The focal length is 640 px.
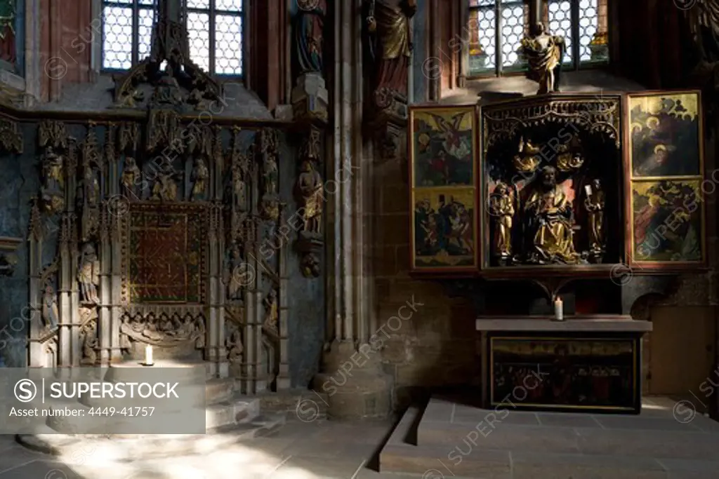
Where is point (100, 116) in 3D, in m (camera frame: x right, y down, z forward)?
(-3.60, -1.72, 8.88)

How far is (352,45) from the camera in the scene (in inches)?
362

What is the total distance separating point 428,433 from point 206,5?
734 centimetres

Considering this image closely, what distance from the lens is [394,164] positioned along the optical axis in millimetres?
9344

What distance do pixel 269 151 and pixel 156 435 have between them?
4.16 meters

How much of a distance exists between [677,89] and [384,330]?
4952mm

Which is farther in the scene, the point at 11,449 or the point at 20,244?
the point at 20,244

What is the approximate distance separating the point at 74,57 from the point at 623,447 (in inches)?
350

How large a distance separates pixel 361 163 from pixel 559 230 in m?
2.91

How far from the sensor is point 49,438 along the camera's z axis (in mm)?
7195

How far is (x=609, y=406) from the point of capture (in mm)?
7164

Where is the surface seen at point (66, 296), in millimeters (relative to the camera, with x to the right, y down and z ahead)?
(-4004, 777, 8711)

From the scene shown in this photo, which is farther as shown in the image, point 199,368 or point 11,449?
point 199,368

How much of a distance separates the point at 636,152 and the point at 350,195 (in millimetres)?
3779

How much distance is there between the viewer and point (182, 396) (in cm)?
782

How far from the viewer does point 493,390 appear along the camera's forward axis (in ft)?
24.3

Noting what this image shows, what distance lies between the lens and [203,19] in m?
10.0

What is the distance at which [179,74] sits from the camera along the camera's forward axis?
30.8ft

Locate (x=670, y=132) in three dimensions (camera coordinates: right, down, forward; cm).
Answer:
(367, -126, 751)

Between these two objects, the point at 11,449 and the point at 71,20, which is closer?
the point at 11,449

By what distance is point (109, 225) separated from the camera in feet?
29.1
